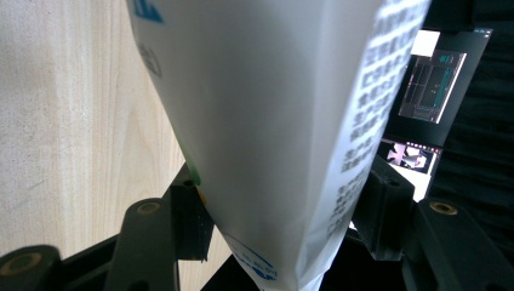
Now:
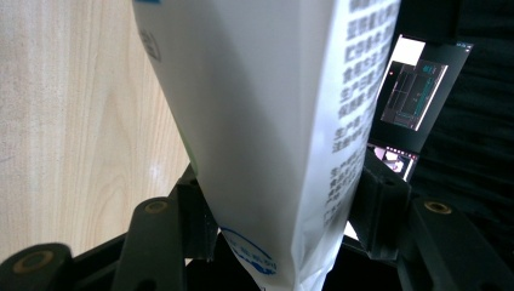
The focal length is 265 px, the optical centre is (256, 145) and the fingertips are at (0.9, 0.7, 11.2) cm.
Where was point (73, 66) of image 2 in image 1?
[96, 87]
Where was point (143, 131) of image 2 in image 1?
[165, 145]
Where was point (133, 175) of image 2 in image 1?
[158, 189]
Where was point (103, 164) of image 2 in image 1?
[129, 180]
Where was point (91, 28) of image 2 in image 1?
[111, 49]
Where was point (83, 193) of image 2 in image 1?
[111, 210]
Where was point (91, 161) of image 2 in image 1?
[117, 179]
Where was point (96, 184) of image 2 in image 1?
[123, 201]
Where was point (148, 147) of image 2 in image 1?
[170, 161]
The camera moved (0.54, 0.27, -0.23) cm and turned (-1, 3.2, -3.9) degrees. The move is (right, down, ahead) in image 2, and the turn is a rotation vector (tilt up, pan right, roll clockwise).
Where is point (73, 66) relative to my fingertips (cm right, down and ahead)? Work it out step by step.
Same point in image 1: (96, 87)
Lens distortion: small
Without the rotation = (96, 87) rotated by (1, -3.2, 3.9) degrees = (79, 68)
Parallax in x = 79 − 73 = 6 px, too small to triangulate
Depth ≈ 16.3 cm
Right of the camera = (x − centre x) × depth ÷ focal length = (73 − 256) × 16.3 ÷ 265 = -11.3 cm
Down from the camera = (y − centre y) × depth ÷ focal length = (66 − 145) × 16.3 ÷ 265 = -4.9 cm
From the fingertips = (right, down, depth) − fingertips = (-11.3, -4.9, 16.3) − (0.9, 0.7, 11.2) = (-12.2, -5.6, 5.1) cm
If I closed now, would that point be between the fingertips? no
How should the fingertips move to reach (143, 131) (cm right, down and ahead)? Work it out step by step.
Same point in image 1: (165, 145)
Lens distortion: small
Without the rotation = (165, 145) rotated by (1, -3.2, 3.9) degrees = (148, 133)
Parallax in x = 148 − 143 = 5 px, too small to triangulate
Depth ≈ 24.0 cm
Right of the camera = (x − centre x) × depth ÷ focal length = (143 − 256) × 24.0 ÷ 265 = -10.2 cm
Down from the camera = (y − centre y) × depth ÷ focal length = (131 − 145) × 24.0 ÷ 265 = -1.3 cm
From the fingertips = (right, down, depth) − fingertips = (-10.2, -1.3, 24.0) − (0.9, 0.7, 11.2) = (-11.1, -2.0, 12.8) cm
If I closed now, would that point be between the fingertips? no
